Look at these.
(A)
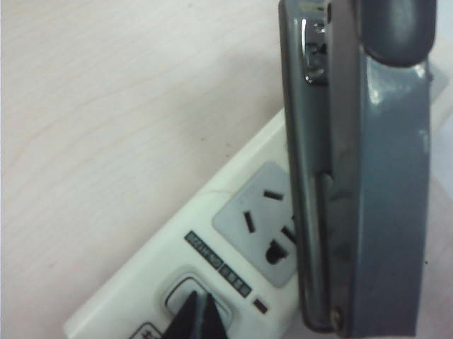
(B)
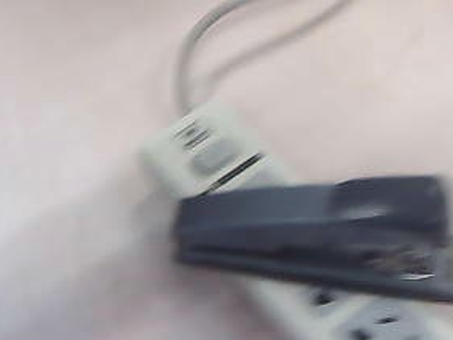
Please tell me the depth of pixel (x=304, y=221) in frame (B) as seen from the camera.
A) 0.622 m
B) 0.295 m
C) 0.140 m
B
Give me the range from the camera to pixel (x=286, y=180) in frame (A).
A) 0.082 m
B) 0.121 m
B
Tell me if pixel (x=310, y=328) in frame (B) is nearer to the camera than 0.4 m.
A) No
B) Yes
B
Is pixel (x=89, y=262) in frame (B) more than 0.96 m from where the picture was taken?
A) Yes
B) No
B
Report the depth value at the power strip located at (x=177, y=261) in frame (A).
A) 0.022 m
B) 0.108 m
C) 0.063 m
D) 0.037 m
B
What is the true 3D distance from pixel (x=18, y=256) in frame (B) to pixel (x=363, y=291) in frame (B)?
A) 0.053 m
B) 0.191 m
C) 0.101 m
B
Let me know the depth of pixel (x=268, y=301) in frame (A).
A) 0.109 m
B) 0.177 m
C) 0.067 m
A
